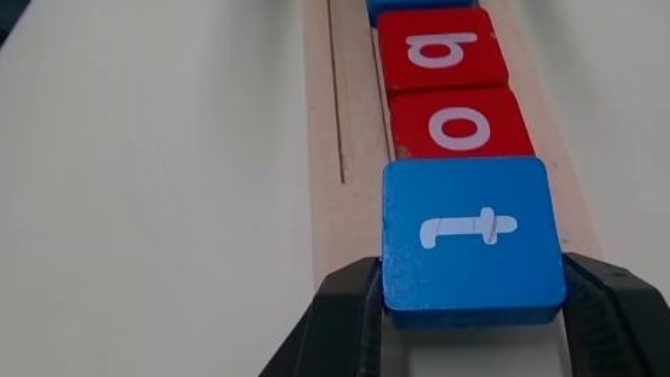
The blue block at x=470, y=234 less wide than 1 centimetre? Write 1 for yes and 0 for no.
0

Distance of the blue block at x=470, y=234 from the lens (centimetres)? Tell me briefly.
Approximately 9.6 centimetres.

